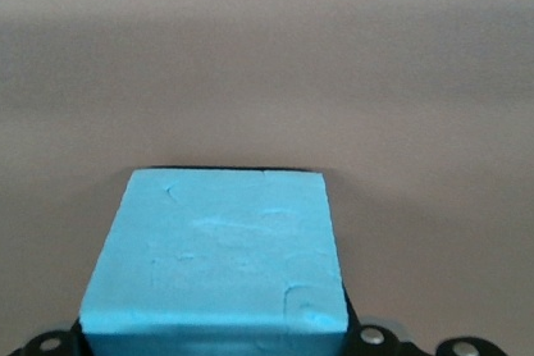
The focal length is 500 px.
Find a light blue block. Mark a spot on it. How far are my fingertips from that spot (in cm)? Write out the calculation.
Where the fingertips would meet: at (225, 286), depth ≈ 16.4 cm
Light blue block: at (213, 305), depth ≈ 11.1 cm
Ahead = object depth − fingertip depth = 11.1 − 16.4 = -5.3 cm
Right of the fingertips ≈ 0.1 cm
Down from the fingertips ≈ -1.5 cm
Total distance = √(ahead² + right² + down²) = √((-5.3)² + 0.1² + (-1.5)²) = 5.5 cm
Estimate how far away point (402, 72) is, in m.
0.158
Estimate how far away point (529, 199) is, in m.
0.172
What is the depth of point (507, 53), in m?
0.155
